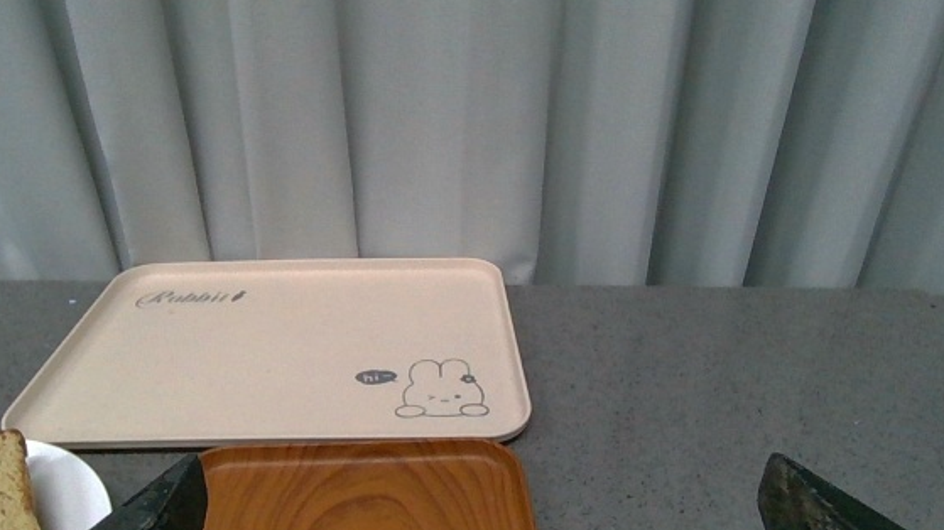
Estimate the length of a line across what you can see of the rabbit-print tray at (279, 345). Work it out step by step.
Real size ≈ 37.6 cm
Opposite edges: (51, 357), (517, 348)
Apparent size = √((517 - 51)² + (357 - 348)²) = 466 px
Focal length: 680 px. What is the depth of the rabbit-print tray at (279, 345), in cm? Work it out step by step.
Distance from the camera = focal length × real size / apparent size = 680 × 37.6 / 466 = 54.9 cm
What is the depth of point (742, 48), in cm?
55.4
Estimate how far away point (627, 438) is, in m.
0.47
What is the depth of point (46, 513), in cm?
38.5
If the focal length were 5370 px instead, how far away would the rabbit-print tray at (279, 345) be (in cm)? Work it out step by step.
Distance from the camera = focal length × real size / apparent size = 5370 × 37.6 / 466 = 433.3 cm
